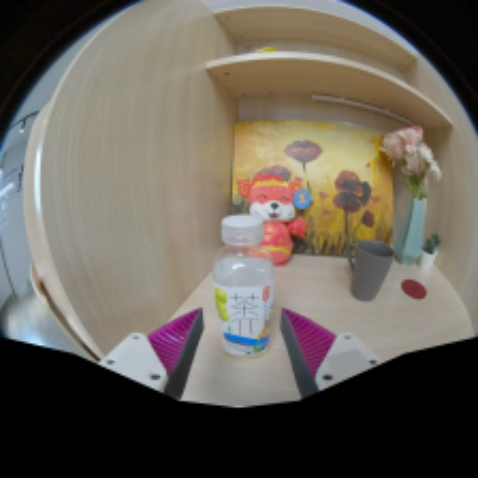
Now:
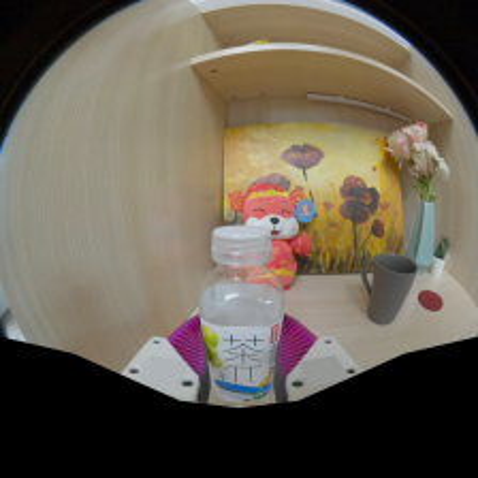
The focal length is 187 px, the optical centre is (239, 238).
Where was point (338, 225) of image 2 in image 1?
[331, 213]
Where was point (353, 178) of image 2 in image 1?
[347, 172]
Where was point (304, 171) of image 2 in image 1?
[303, 164]
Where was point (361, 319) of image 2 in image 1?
[345, 294]
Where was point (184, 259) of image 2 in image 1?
[199, 234]
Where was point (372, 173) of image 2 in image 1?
[366, 169]
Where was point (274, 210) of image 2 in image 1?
[275, 197]
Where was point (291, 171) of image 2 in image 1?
[292, 164]
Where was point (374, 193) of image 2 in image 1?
[366, 187]
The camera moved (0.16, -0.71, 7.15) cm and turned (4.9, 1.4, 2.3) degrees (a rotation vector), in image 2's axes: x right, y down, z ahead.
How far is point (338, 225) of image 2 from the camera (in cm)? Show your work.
Same point in image 1: (331, 213)
Lens distortion: too large to triangulate
Depth by eye ≈ 40.4 cm
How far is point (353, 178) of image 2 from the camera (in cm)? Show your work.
Same point in image 1: (347, 172)
Lens distortion: too large to triangulate
Depth by eye ≈ 38.7 cm
